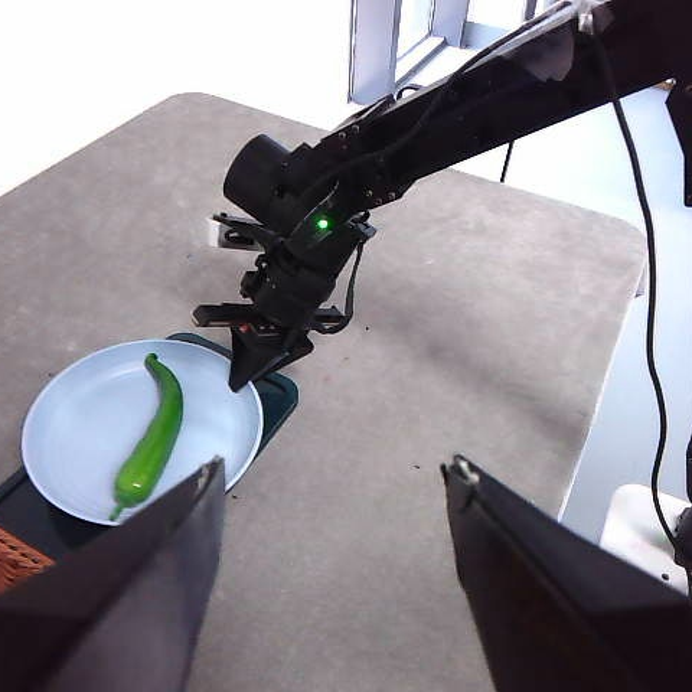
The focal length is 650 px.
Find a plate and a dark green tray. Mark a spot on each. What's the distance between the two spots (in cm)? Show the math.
Plate: at (85, 424), depth: about 60.6 cm
Dark green tray: at (15, 505), depth: about 54.8 cm
Difference across the image: about 7.0 cm
Depth difference = 60.6 - 54.8 = 5.8 cm
Straight-line distance = sqrt(difference across the image^2 + depth difference^2) = sqrt(7.0^2 + 5.8^2) = 9.1 cm
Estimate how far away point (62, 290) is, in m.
0.743
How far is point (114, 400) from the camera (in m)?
0.629
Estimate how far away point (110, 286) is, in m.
0.753
